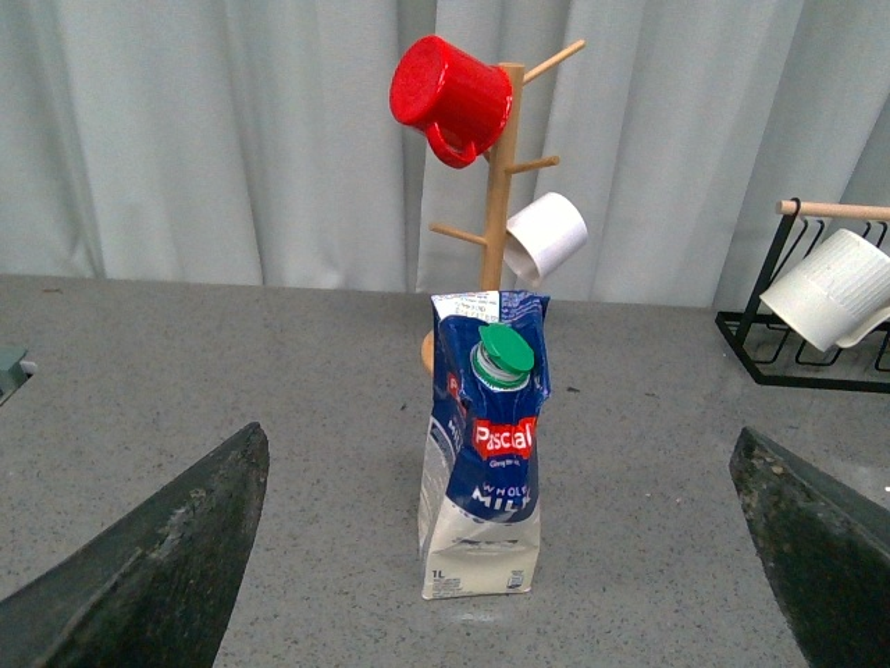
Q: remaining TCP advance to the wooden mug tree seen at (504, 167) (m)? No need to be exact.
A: 0.41 m
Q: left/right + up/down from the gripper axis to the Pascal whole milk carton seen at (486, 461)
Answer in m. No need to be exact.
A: 0.01 m to the right; 0.12 m down
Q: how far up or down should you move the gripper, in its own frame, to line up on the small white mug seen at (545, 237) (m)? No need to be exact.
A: 0.11 m down
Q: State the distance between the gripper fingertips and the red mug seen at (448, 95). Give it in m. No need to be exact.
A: 0.35 m
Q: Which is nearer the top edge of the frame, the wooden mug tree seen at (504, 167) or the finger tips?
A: the wooden mug tree seen at (504, 167)
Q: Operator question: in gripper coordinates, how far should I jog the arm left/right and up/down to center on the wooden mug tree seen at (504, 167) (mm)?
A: 41 mm to the right; 41 mm down
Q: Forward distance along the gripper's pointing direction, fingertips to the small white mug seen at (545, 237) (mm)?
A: 416 mm
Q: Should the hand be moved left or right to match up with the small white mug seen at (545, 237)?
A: right
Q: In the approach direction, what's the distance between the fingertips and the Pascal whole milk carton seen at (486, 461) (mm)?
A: 131 mm
